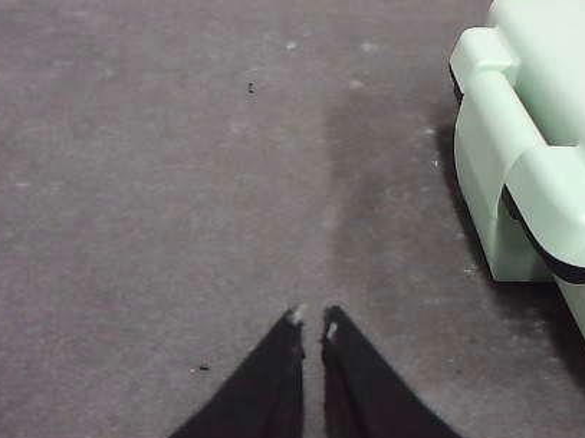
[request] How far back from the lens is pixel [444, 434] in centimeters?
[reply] 8.0 cm
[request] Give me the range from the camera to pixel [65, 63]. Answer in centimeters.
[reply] 48.5 cm
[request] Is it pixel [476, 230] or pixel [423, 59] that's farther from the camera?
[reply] pixel [423, 59]
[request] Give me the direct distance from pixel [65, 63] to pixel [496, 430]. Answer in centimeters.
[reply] 39.3 cm
